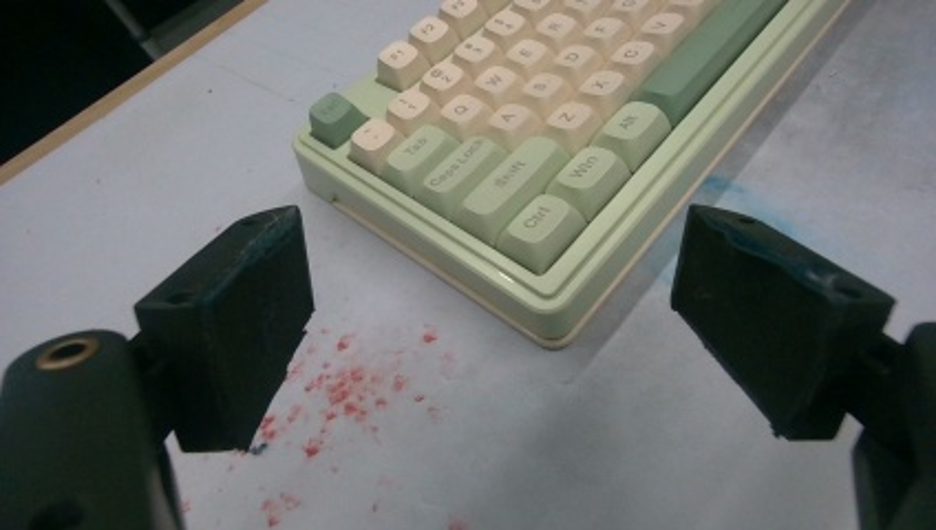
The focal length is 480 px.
> If a level laser beam moves downward across the image from its top, which of the Ctrl key at (541, 232) or the wide green key at (687, 73) does it cross first? Return JSON.
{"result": "the wide green key"}
> Answer false or true: the Ctrl key at (541, 232) is to the right of the wide green key at (687, 73). Return JSON.
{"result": "false"}
> Reading the image from its left edge, does the Ctrl key at (541, 232) come later than the wide green key at (687, 73)? Return JSON.
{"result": "no"}
> Suppose you tipped the photo onto its side so its top edge faced right. Which of the wide green key at (687, 73) or the Ctrl key at (541, 232) would sit nearer the left edge? Return JSON.
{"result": "the Ctrl key"}
